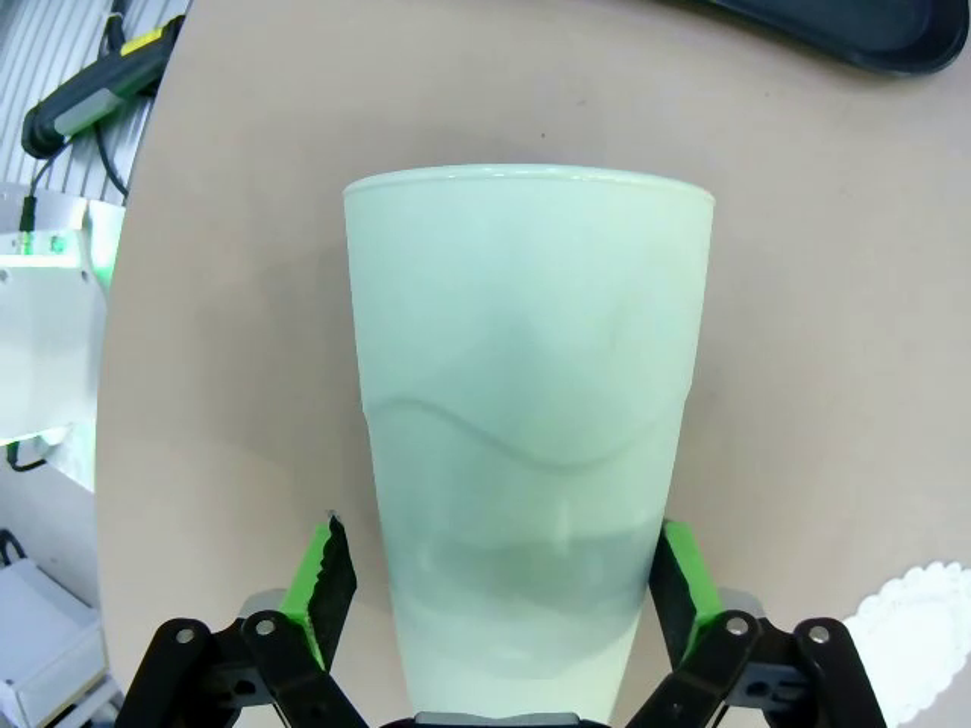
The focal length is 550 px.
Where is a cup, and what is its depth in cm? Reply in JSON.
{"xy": [527, 296], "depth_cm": 8.8}
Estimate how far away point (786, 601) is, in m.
0.17
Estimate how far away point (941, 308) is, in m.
0.15
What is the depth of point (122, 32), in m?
0.32
